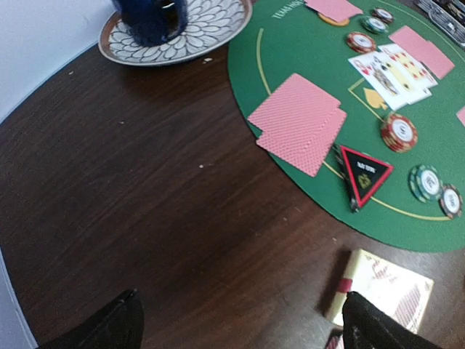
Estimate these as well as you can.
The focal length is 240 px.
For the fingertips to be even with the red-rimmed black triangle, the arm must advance 13.1 centimeters.
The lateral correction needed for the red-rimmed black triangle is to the right.
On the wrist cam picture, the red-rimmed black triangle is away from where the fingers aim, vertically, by 0.9 centimeters up.
